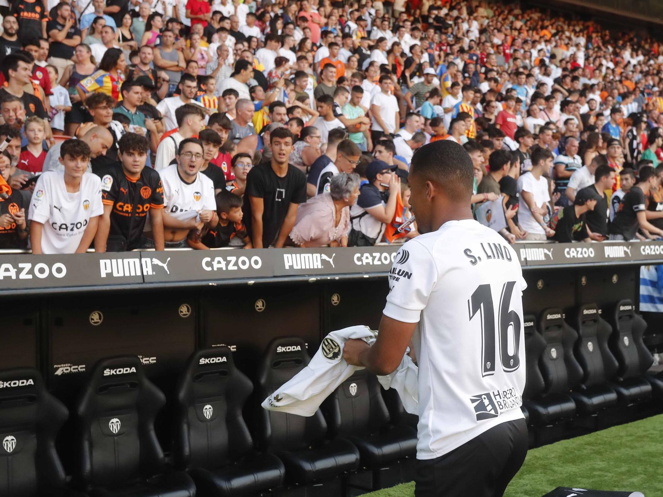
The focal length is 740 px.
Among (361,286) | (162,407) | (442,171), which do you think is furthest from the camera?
(361,286)

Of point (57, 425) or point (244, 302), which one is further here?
point (244, 302)

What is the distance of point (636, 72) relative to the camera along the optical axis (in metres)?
21.6

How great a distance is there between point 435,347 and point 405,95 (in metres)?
10.8

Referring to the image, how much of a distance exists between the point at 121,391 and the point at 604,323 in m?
5.02

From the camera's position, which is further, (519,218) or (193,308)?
(519,218)

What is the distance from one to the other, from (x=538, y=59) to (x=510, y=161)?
1221 centimetres

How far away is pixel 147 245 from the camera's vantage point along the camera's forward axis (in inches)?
222

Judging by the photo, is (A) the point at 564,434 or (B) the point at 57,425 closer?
(B) the point at 57,425

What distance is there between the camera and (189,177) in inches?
230

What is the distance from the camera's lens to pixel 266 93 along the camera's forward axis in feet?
33.5

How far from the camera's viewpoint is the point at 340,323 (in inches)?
237

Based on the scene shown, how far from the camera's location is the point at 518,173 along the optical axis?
9.22 metres

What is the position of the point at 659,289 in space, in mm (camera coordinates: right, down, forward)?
(3844, 482, 8682)

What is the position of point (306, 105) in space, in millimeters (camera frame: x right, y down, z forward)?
(-349, -1987, 10198)

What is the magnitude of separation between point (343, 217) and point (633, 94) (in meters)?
14.6

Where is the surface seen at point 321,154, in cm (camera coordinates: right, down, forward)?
(-11, -96, 755)

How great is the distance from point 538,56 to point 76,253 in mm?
17731

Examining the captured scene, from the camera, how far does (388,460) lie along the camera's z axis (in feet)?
16.8

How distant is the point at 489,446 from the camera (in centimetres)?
228

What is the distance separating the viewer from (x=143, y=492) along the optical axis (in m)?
4.11

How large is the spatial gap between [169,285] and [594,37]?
77.4 ft

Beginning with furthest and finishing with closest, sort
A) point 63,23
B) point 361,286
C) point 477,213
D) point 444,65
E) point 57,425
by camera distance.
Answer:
point 444,65, point 63,23, point 477,213, point 361,286, point 57,425
